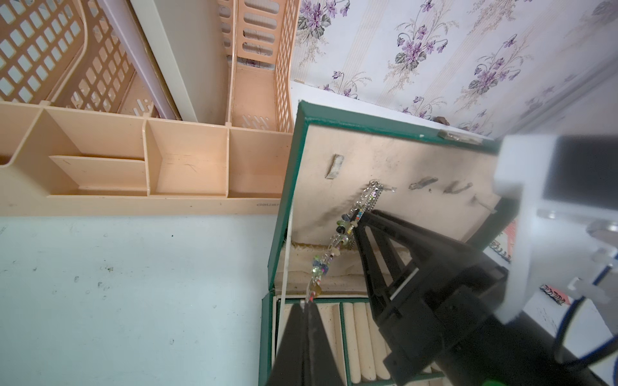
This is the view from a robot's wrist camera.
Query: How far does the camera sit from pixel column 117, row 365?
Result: Approximately 198 millimeters.
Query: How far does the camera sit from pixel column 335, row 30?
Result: Approximately 449 millimeters.
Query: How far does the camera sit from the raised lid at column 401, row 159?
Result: Approximately 169 millimeters.
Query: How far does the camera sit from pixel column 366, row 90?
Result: Approximately 550 millimeters.
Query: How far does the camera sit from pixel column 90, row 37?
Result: Approximately 254 millimeters.
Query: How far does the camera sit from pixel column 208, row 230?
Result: Approximately 277 millimeters.
